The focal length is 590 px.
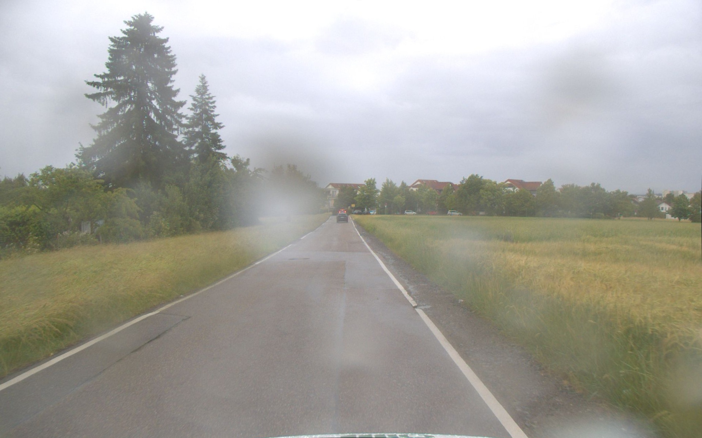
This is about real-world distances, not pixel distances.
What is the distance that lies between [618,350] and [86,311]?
22.4ft

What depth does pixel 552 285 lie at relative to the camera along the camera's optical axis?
25.9ft

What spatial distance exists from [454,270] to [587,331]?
713cm

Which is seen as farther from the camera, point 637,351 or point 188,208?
point 188,208

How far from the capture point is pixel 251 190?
6954 centimetres

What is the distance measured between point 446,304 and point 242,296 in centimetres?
404

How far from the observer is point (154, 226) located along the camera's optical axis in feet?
136

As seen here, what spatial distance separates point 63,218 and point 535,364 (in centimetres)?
3095

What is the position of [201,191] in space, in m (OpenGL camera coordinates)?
(-13.45, 2.01, -51.20)

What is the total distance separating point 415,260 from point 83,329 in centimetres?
1127

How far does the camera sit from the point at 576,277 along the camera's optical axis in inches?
347

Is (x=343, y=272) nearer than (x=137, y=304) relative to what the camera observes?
No

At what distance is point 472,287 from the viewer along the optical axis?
1028 cm

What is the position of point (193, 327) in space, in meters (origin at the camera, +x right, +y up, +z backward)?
(-2.31, -1.51, -8.39)

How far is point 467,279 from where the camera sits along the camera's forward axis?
11.2 m

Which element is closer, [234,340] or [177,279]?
[234,340]

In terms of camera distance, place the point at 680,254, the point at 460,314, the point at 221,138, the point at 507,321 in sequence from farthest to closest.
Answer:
the point at 221,138, the point at 680,254, the point at 460,314, the point at 507,321

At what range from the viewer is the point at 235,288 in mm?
12887

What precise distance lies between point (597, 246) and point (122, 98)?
4605 cm

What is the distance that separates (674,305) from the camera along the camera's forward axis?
18.5 ft

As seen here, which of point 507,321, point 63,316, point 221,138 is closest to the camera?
point 63,316

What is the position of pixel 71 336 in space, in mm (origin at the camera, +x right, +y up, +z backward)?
(-3835, -1554, -7923)

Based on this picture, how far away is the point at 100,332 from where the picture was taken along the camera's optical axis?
8.46 meters
